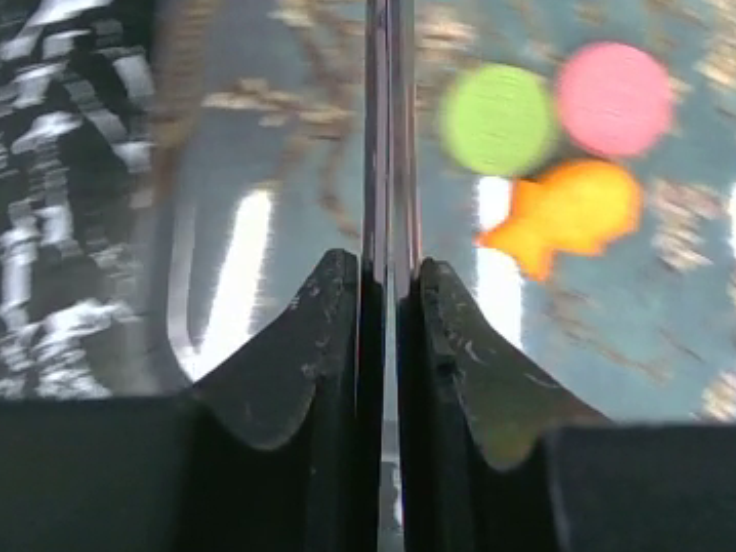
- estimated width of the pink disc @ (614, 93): 1.9 inches.
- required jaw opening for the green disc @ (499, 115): 1.8 inches.
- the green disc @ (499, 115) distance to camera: 12.3 inches.
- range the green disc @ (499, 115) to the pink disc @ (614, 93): 1.9 inches.
